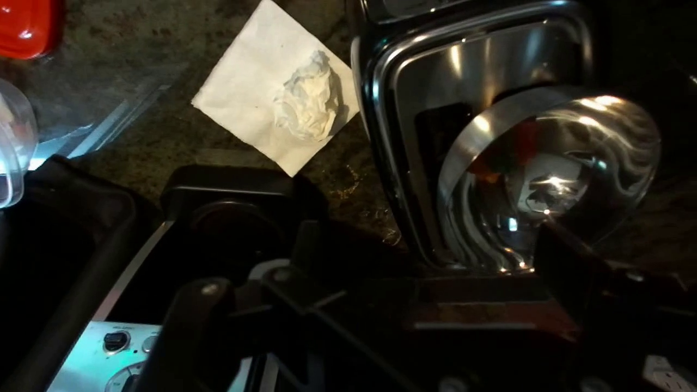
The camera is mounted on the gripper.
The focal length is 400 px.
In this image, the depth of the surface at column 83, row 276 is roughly 0.504 m.
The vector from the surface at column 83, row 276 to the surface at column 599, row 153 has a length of 0.567 m.
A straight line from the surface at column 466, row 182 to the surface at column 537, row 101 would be 0.053 m long.
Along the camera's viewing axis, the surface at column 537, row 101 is 0.196 m out.
